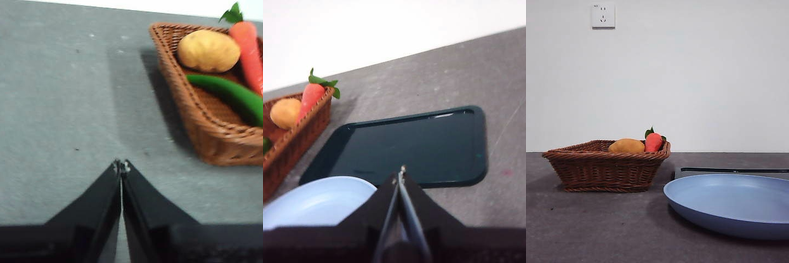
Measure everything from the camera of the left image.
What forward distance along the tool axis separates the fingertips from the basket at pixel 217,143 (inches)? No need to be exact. 5 in
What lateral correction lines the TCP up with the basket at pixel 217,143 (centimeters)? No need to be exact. right: 9 cm
